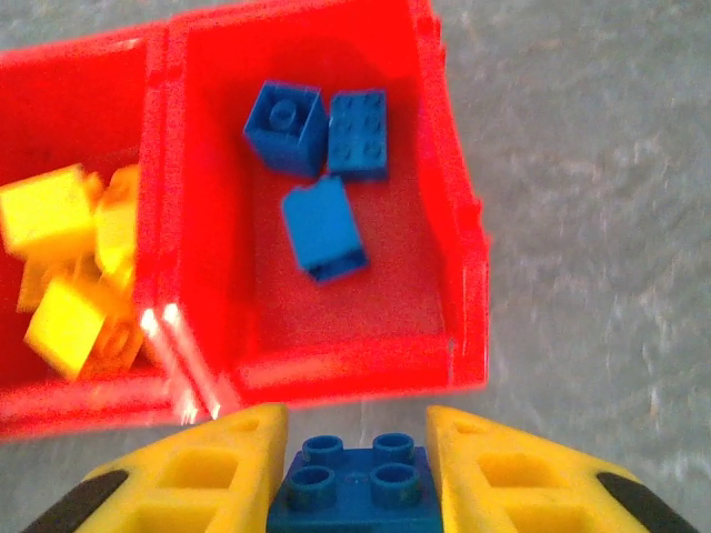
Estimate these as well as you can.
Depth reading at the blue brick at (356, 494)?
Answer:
0.078 m
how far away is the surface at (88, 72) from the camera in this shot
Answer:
0.214 m
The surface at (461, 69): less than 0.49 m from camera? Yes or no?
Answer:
Yes
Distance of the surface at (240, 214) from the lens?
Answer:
0.229 m
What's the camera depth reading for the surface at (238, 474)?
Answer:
0.064 m
